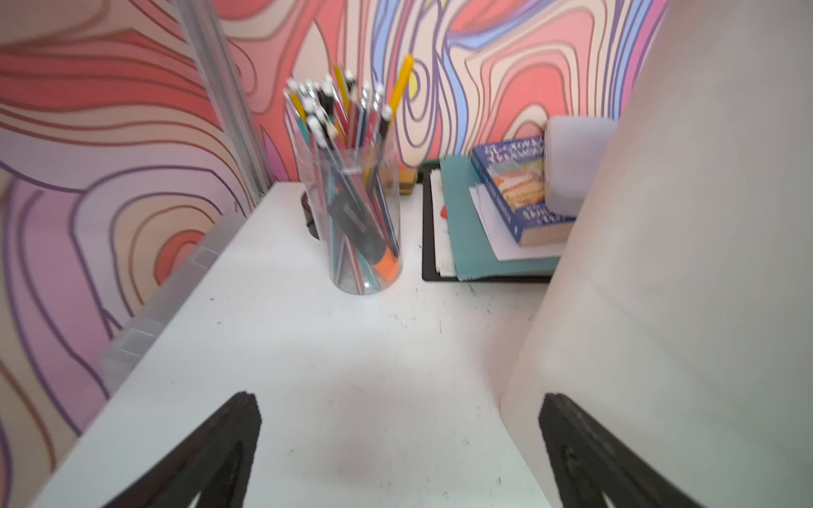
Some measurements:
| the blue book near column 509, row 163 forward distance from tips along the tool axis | 336mm. |
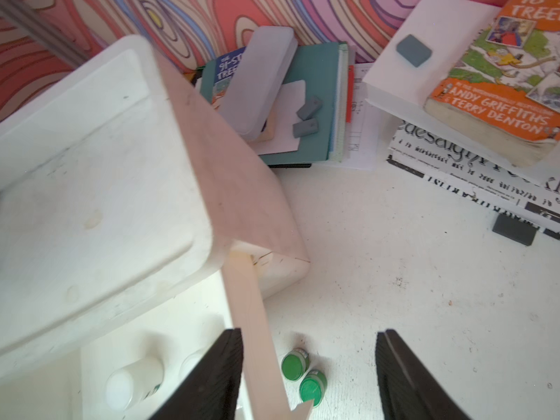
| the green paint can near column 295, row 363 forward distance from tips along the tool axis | 141mm. |
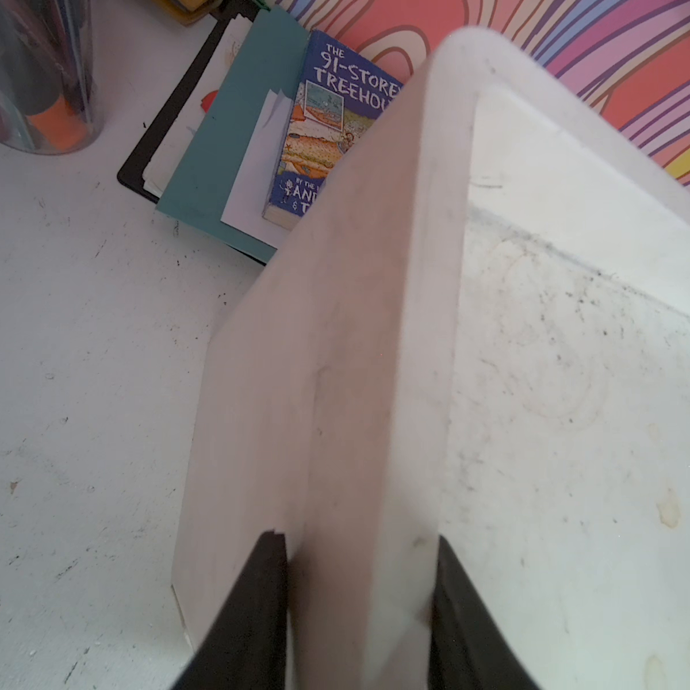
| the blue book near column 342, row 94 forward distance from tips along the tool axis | 369mm. |
